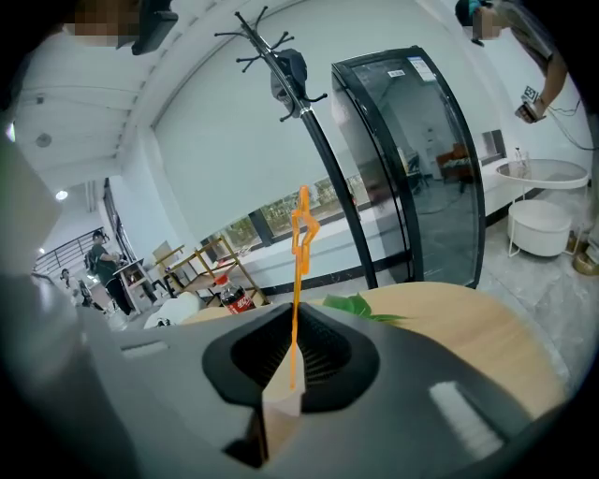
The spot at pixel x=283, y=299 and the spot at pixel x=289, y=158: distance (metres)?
1.078

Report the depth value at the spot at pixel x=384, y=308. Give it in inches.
8.2

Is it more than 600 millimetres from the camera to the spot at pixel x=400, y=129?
Nope

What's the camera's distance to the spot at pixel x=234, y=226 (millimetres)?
1479

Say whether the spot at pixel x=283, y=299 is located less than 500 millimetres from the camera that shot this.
Nope

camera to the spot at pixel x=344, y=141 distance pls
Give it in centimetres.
80.2

